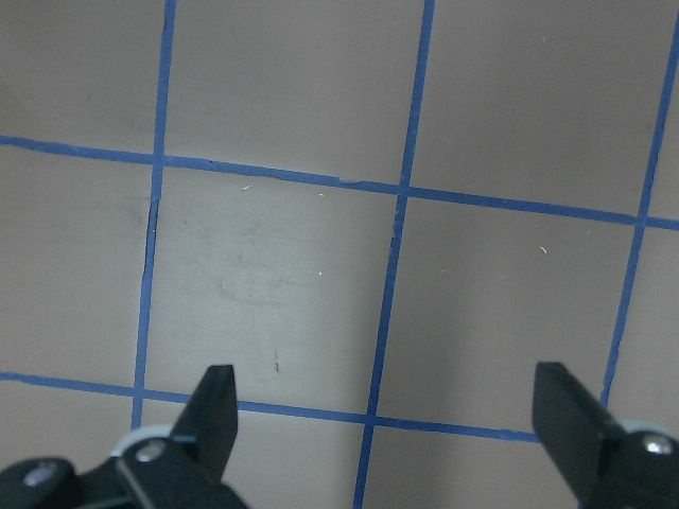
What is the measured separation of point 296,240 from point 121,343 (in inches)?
8.09

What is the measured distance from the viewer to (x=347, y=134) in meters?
0.478

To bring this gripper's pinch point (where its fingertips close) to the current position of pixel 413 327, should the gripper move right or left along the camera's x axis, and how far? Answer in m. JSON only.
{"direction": "right", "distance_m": 0.054}

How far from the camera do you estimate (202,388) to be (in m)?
0.126

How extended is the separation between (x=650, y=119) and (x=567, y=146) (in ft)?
0.281

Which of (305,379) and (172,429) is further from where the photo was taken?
(305,379)

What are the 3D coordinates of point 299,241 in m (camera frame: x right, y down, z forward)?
(-0.048, -0.011, 0.490)

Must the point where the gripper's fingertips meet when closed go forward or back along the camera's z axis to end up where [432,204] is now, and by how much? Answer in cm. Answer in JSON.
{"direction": "forward", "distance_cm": 32.8}

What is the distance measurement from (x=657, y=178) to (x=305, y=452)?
45.0 centimetres

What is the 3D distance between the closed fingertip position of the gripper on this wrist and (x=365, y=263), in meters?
0.335

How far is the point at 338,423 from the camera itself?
514mm

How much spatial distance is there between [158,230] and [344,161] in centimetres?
19.4

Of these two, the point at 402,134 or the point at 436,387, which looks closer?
the point at 402,134

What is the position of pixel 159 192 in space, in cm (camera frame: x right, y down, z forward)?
(-18.3, -5.9, 48.1)

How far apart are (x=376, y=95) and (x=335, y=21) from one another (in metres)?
0.078

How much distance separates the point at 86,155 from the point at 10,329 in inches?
7.58

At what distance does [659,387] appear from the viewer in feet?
1.689

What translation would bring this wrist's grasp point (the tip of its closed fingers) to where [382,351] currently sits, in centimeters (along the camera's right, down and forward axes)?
(2.3, 6.2, 34.6)

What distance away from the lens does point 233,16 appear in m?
0.463

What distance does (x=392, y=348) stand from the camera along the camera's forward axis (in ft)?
1.655

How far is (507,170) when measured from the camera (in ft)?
1.588

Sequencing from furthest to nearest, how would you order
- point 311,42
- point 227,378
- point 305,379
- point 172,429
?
point 305,379 → point 311,42 → point 227,378 → point 172,429

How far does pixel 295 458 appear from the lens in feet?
1.697

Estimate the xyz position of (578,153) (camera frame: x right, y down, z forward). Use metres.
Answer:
(0.225, -0.097, 0.483)

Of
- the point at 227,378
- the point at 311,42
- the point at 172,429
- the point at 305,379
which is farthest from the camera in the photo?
the point at 305,379

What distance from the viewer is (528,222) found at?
49.1cm

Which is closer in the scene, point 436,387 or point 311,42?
point 311,42
